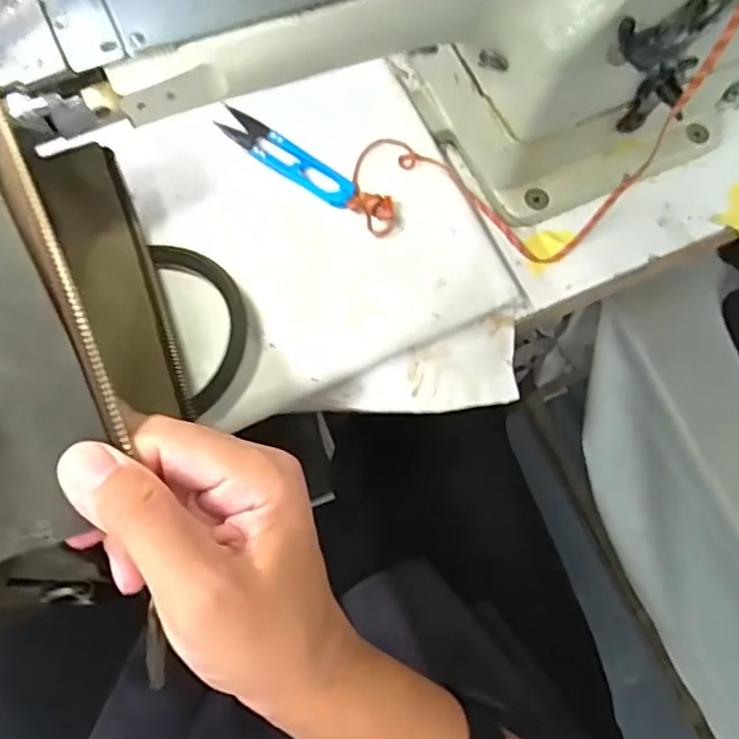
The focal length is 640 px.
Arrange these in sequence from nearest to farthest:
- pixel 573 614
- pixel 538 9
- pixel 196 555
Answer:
pixel 196 555 → pixel 538 9 → pixel 573 614

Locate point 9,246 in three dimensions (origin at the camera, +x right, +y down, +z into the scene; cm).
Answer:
(-12.5, -4.3, 22.3)

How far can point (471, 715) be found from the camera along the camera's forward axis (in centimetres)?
27.4

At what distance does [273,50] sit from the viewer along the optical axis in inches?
10.48

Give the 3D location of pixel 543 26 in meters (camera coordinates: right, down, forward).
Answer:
(0.078, -0.154, 0.287)

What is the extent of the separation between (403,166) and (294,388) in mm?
149

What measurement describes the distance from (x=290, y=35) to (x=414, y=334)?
0.165 meters

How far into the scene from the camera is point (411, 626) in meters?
0.417

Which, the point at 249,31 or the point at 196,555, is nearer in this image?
the point at 196,555

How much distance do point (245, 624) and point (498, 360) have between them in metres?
0.232

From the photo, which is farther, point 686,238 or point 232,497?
point 686,238

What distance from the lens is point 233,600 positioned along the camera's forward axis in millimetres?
206

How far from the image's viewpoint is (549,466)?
1.015m

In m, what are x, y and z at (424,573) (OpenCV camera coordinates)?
(0.037, 0.134, 0.421)

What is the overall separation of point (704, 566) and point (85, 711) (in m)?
0.554

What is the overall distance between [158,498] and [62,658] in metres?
0.277

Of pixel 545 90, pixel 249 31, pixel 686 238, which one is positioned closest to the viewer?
pixel 249 31

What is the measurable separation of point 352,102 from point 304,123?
3.3 centimetres

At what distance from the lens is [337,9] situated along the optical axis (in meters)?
0.262

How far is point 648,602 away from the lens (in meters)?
0.784

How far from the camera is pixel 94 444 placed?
214 millimetres

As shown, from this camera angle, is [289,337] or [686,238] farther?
[686,238]

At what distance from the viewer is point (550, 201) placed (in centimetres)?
40.1
